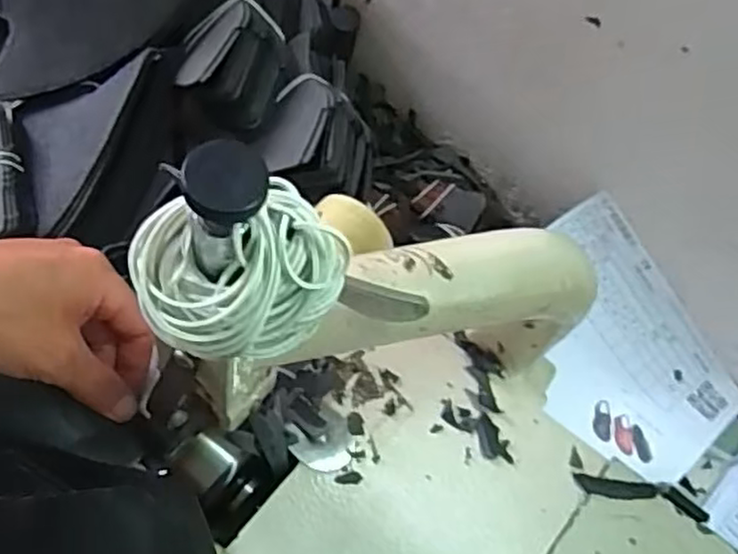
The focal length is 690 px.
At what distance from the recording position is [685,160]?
49.5 cm

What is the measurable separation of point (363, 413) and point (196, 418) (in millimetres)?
94

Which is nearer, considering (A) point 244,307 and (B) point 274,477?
(A) point 244,307

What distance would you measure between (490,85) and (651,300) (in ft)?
0.67

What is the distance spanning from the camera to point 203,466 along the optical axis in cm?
36.5

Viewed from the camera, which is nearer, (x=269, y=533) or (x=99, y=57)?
(x=269, y=533)

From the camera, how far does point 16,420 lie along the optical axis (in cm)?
32.0

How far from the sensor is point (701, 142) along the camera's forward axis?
479 mm

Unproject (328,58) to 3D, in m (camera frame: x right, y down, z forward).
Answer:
(-0.037, -0.167, 0.564)

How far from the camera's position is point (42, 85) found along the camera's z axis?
0.51 meters

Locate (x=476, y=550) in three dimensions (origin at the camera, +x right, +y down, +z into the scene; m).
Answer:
(0.054, 0.146, 0.364)

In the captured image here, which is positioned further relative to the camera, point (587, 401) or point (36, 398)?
point (587, 401)

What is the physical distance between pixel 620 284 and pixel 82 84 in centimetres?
43.5

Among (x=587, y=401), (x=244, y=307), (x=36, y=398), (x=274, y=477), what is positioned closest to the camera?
(x=244, y=307)

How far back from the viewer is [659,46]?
1.490ft

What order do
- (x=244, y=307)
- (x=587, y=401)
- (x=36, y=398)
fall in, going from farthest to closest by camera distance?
(x=587, y=401) > (x=36, y=398) > (x=244, y=307)

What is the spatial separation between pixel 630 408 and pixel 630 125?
210 millimetres

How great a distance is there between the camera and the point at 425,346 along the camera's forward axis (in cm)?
41.2

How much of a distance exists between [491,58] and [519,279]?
0.887 feet

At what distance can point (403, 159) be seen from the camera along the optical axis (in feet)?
1.99

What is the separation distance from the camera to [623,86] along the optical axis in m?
0.49

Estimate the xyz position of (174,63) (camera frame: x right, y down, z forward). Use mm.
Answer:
(-145, -153, 508)

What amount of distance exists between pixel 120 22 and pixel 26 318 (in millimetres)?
291
